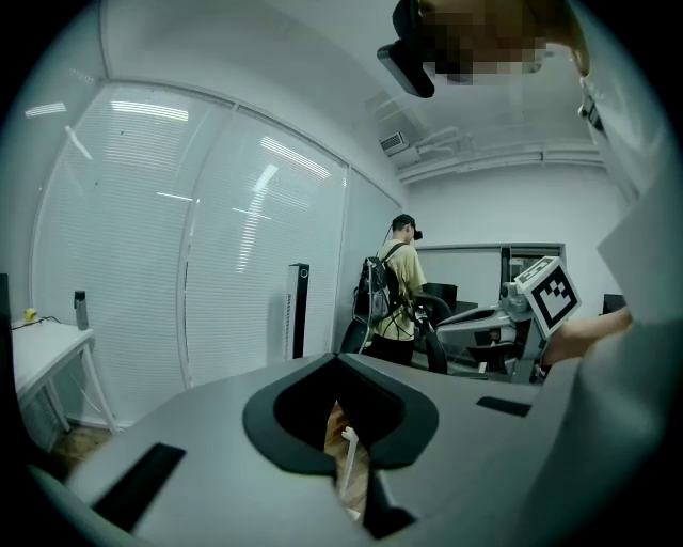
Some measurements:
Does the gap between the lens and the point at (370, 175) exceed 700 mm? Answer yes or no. Yes.
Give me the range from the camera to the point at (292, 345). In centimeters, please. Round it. 86 cm.
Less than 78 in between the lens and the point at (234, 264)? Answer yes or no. Yes.
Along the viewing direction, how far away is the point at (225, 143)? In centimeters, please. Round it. 76 cm.
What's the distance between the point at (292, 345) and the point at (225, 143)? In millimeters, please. 1378 mm.
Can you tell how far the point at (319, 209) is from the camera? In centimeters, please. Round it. 132 cm.
